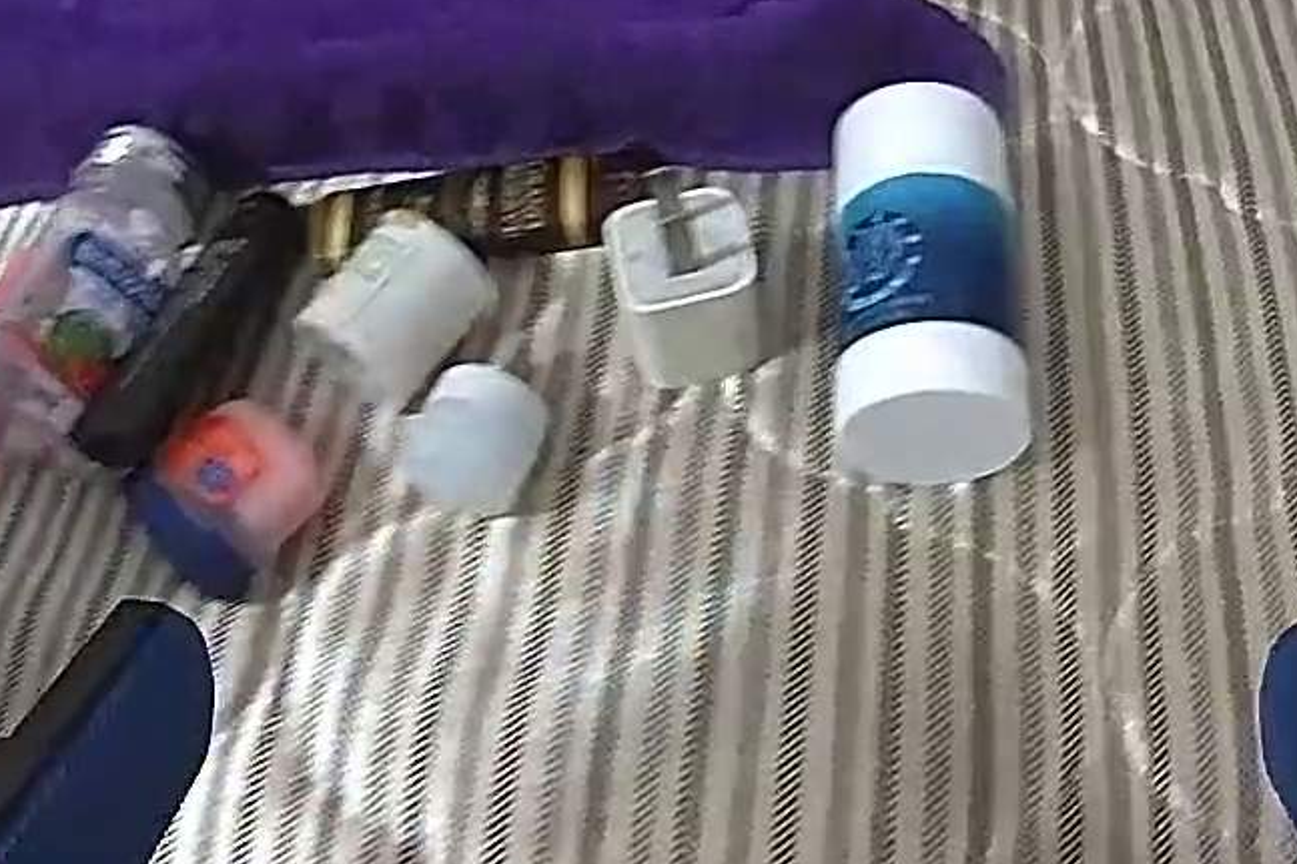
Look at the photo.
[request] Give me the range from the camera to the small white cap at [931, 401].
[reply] Depth: 8.4 inches.
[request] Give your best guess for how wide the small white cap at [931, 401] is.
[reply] 1.4 inches wide.
